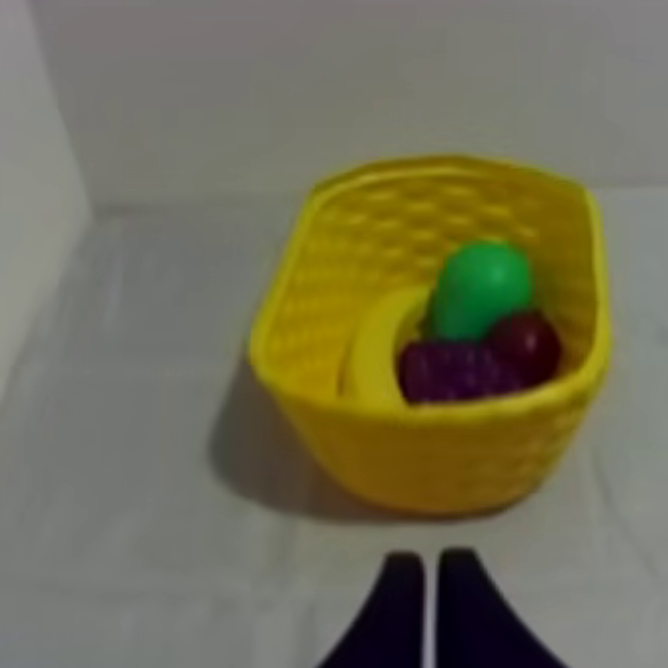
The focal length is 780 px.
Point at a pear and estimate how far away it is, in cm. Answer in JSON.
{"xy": [480, 289], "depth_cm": 49.3}
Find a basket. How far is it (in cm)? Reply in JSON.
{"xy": [430, 464], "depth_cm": 38.8}
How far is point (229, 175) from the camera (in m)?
0.687
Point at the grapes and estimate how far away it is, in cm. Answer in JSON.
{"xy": [456, 372], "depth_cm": 45.8}
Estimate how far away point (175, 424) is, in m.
0.507
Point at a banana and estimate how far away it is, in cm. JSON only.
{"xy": [380, 350], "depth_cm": 51.0}
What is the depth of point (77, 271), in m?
0.642
